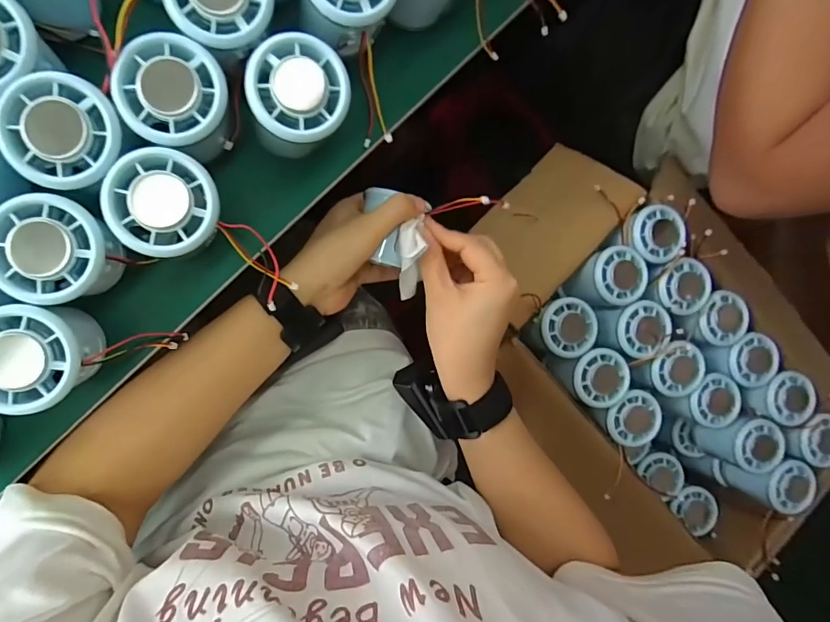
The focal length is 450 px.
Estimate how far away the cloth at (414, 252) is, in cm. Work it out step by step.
Edge pixels: (411, 219), (413, 297)
Real size ≈ 6.2 cm
Apparent size = sqrt((413 - 411)^2 + (297 - 219)^2) = 78 px
Depth = focal length * real size / apparent size = 450 * 6.2 / 78 = 35.8 cm
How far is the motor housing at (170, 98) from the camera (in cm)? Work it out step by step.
Edge pixels: (170, 32), (170, 148)
Real size ≈ 6.7 cm
Apparent size = 148 - 32 = 116 px
Depth = focal length * real size / apparent size = 450 * 6.7 / 116 = 26.0 cm
